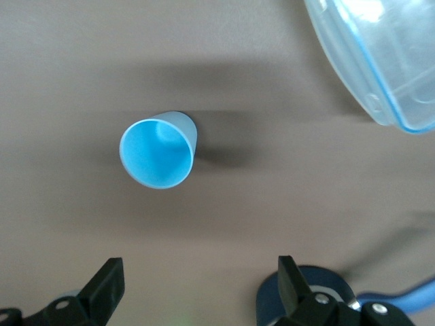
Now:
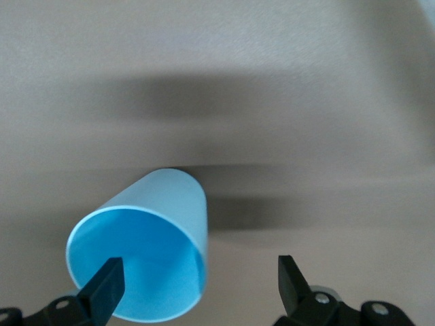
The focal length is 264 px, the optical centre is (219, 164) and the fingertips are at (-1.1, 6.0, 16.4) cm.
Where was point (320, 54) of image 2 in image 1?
[267, 43]
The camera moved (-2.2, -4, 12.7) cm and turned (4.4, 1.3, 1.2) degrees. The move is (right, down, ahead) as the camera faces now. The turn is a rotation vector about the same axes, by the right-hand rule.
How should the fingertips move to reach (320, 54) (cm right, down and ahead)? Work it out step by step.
In image 1: (267, 43)
Lens distortion: small
Without the rotation = (267, 43) rotated by (-4.4, -1.3, -1.2) degrees = (257, 66)
Disparity in x = 257 - 320 = -63 px
Pixels from centre = 257 - 219 = 38 px
Depth = (focal length * move right - pixels from centre * move ahead) / disparity = (264 * (-2.2) - 38 * 12.7) / (-63) = (-580.8 - 482.6) / (-63) = -1063.4 / (-63) = 16.9 cm
Right of the camera = (x - centre x) * depth / focal length = (320 - 219) * 16.9 / 264 = 6.5 cm
Down from the camera = (y - centre y) * depth / focal length = (54 - 164) * 16.9 / 264 = -7.0 cm
From the fingertips = (right, down, depth) - fingertips = (6.5, -7.0, 16.9) - (-1.1, 6.0, 16.4) = (7.6, -13.0, 0.5) cm
Is that point where the fingertips would close? no
